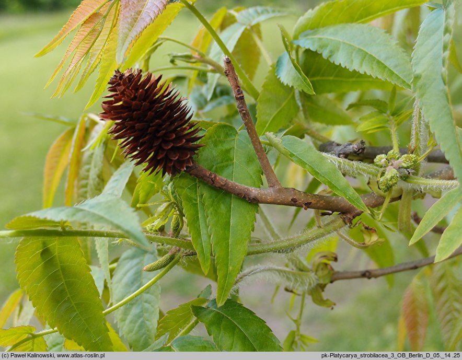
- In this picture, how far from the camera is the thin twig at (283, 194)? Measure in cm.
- 18.8 centimeters
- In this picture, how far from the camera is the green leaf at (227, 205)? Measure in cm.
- 18.4 centimeters
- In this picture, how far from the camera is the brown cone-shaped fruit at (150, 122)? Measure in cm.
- 18.6 centimeters
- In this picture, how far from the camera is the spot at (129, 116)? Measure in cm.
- 18.4 centimeters
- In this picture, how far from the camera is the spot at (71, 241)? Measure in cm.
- 19.5 centimeters
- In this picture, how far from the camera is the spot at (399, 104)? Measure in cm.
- 21.9 centimeters
